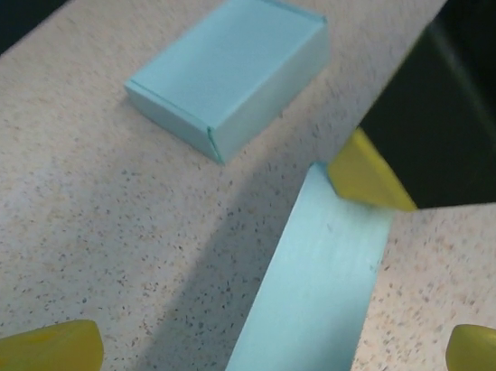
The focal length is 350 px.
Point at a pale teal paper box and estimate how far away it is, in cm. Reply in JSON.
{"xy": [223, 81], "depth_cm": 27.9}
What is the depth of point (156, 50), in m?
0.375
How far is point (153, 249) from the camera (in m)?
0.264
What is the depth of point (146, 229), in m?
0.272
